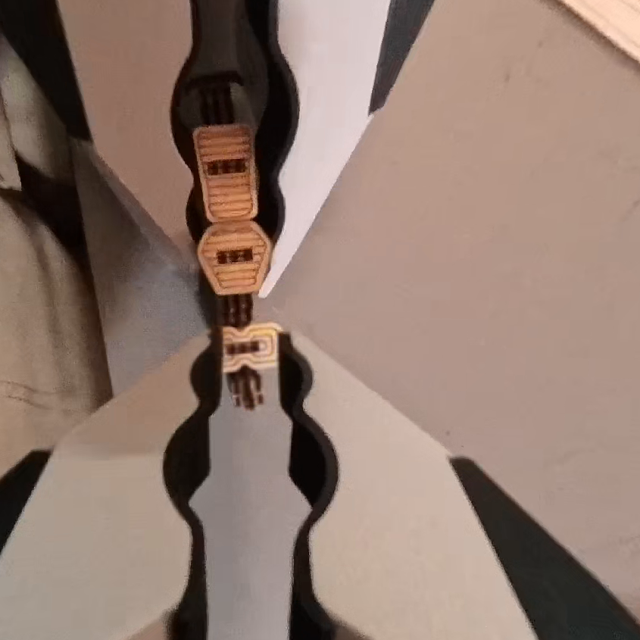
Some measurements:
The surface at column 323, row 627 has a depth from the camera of 67 mm.
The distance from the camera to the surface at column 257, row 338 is 167 mm.
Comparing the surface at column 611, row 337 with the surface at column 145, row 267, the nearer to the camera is the surface at column 145, row 267.
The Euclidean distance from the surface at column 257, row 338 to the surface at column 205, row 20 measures 102 mm.
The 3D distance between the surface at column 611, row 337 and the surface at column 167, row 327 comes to 154 mm.
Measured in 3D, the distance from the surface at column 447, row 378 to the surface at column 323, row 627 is 156 mm.
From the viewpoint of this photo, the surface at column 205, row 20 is 195 mm away.
